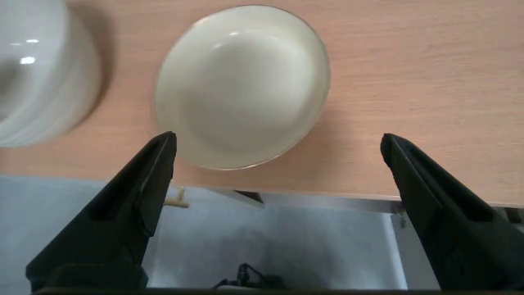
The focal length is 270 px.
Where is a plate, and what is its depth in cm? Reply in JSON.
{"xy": [242, 82], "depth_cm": 24.2}
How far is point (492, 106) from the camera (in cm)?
17.7
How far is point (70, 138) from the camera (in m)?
0.27
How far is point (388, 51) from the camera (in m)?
0.21
